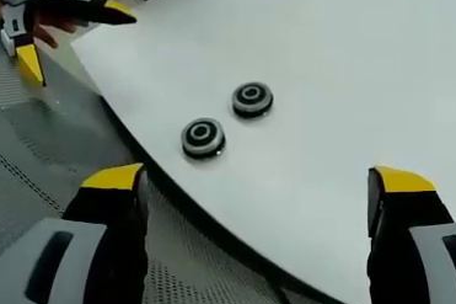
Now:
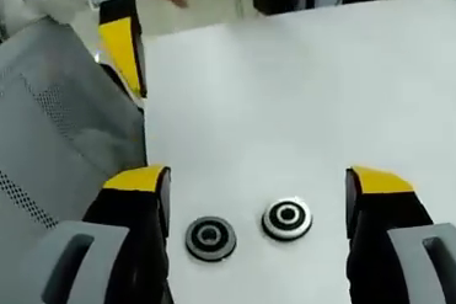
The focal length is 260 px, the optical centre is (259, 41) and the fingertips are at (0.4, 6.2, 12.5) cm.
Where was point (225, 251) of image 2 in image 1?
[218, 142]
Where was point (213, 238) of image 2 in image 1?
[204, 133]
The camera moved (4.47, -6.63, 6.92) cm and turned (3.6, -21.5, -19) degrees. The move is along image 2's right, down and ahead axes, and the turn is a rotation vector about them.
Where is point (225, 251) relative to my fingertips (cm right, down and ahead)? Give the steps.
In image 1: (218, 142)
Lens distortion: too large to triangulate
Depth ≈ 15.4 cm
Right of the camera ≈ -2.6 cm
Down from the camera ≈ 16.5 cm
From the fingertips = (right, down, depth) − fingertips = (-2.6, 16.5, 15.4) − (0.4, 6.2, 12.5) = (-3.0, 10.3, 2.9) cm
Between the fingers? no
